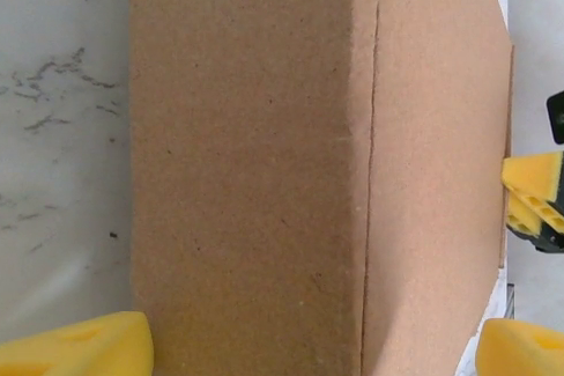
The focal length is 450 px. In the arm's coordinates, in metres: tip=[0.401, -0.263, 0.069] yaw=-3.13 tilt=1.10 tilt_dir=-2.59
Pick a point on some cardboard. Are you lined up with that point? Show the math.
Cardboard: at (321, 66)
Where the gripper would land if it went straight down: (316, 339)
Error right in the image ≈ -0.011 m
Error up in the image ≈ 0.053 m
Image right, in the arm's axes = (cos(yaw), sin(yaw)) = (cos(-3.13), sin(-3.13)) = (-1.000, -0.012)
Image up, in the arm's axes = (-sin(yaw), cos(yaw)) = (0.012, -1.000)
Move = error right × image right + error up × image up = -0.011 × (-1.000, -0.012) + 0.053 × (0.012, -1.000) = (0.012, -0.053) m
Goal = tip + move = (0.401, -0.263) + (0.012, -0.053) = (0.413, -0.316) m
Distance to move = √(0.012² + (-0.053)²) = 0.054 m
Lined up (within 0.02 m)? 0.054 ≥ 0.02, so no
